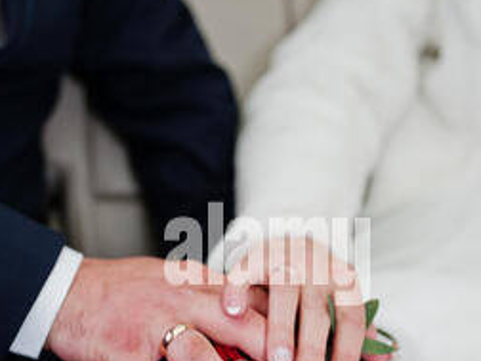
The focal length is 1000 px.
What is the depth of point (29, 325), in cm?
66.6
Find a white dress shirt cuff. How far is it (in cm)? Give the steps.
Position in the image: (46, 306)
Endpoints: (23, 356), (75, 251)
Size in pixels = √((75 − 23)² + (356 − 251)²) = 117 px
True size ≈ 7.8 cm
Distance = focal length × true size ÷ size in pixels = 1000 × 7.8 ÷ 117 = 66.7 cm
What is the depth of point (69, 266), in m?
0.68
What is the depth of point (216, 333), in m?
0.65
